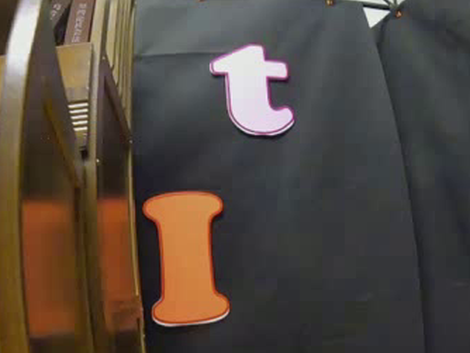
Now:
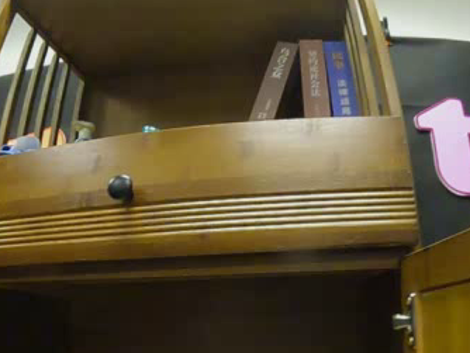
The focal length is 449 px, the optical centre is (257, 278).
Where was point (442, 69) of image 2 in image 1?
[252, 20]
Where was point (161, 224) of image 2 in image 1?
out of view
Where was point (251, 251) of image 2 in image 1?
out of view
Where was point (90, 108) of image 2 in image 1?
out of view
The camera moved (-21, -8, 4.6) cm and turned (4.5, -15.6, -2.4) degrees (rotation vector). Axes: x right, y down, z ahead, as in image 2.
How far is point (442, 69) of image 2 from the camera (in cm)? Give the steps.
In image 1: (252, 20)
Lens distortion: too large to triangulate
Depth ≈ 109.0 cm
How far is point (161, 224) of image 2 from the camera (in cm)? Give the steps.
In image 1: out of view, so can't triangulate
Depth ≈ 43.7 cm
